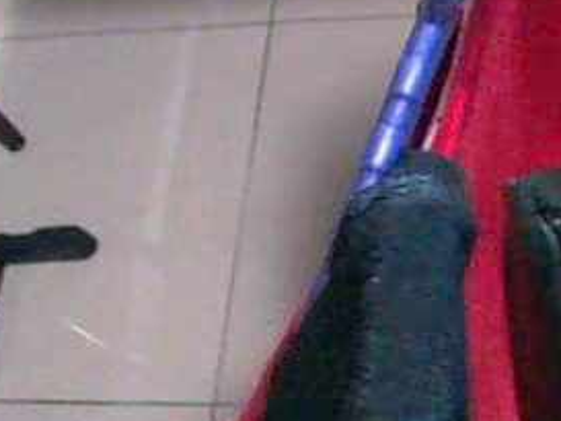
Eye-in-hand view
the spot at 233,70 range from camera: 112.7 centimeters
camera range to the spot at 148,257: 103.5 centimeters
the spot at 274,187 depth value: 103.5 centimeters
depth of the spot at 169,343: 98.4 centimeters
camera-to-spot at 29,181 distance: 112.2 centimeters
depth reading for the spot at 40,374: 100.3 centimeters
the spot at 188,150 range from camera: 108.6 centimeters
